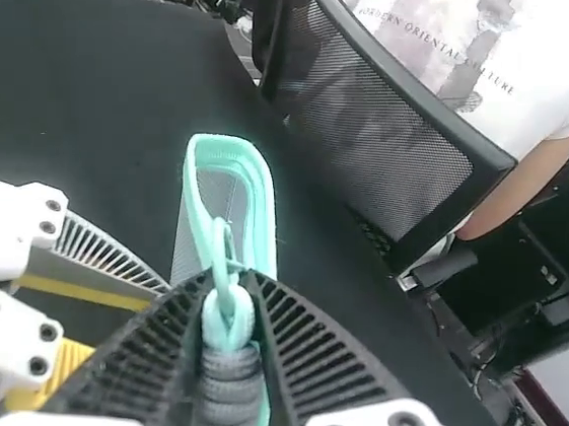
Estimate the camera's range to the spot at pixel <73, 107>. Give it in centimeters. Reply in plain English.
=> Around 47.7 centimetres.
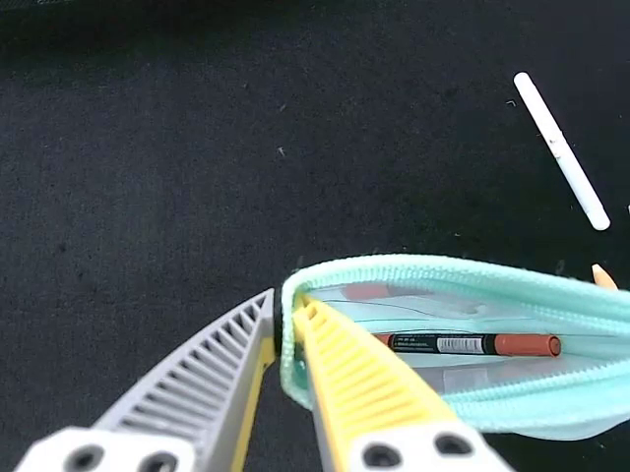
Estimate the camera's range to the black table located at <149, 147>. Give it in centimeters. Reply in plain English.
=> Around 31.9 centimetres.
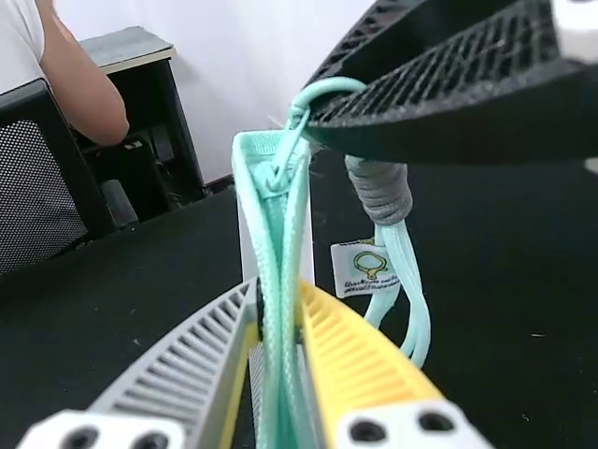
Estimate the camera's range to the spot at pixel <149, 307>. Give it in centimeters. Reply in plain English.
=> Around 40.1 centimetres.
